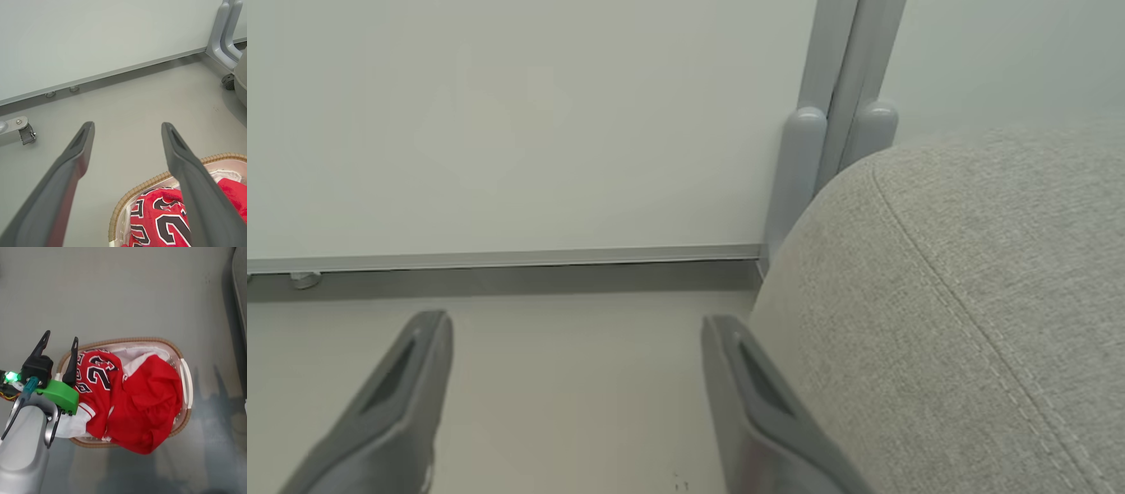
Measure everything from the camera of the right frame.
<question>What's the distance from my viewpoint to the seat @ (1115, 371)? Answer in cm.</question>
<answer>23.6 cm.</answer>
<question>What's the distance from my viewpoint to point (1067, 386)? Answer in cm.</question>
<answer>23.8 cm.</answer>
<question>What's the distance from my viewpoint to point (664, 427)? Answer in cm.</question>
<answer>63.4 cm.</answer>
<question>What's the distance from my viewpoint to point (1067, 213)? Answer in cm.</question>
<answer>30.3 cm.</answer>
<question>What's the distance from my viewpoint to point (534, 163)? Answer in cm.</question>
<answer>66.3 cm.</answer>
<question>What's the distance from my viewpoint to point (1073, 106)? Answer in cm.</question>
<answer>72.5 cm.</answer>
